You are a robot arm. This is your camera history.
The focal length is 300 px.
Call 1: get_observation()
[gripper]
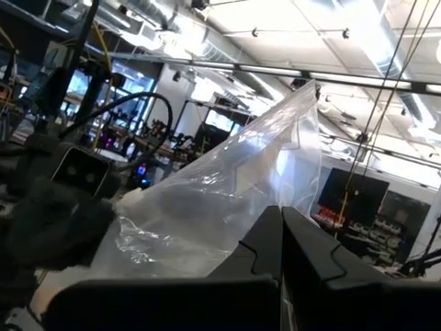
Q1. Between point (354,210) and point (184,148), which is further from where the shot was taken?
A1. point (184,148)

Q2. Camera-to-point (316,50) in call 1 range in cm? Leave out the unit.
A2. 380

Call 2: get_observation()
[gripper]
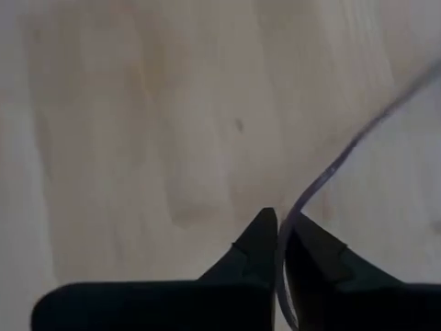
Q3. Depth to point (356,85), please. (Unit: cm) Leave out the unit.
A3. 20

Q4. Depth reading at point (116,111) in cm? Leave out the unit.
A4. 22

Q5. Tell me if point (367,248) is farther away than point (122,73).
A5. Nope

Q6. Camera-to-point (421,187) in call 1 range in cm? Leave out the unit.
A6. 393

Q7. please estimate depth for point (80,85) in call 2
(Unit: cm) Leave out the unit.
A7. 22

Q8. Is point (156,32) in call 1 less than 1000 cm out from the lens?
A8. Yep

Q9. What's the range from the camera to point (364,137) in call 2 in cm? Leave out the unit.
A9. 19

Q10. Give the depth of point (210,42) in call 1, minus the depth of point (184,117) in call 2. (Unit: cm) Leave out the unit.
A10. 436

